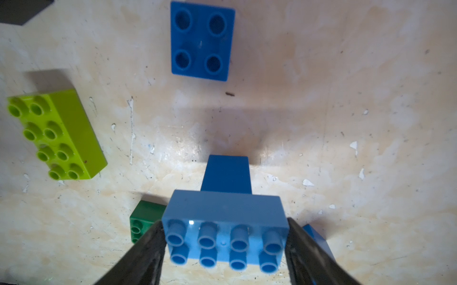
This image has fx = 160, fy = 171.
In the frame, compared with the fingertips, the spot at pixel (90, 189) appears higher.
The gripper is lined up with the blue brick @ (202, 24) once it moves 1.1 cm left and 9.9 cm up.
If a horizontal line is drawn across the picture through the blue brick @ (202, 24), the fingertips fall below it.
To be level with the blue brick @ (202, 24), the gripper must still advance 3.1 cm.
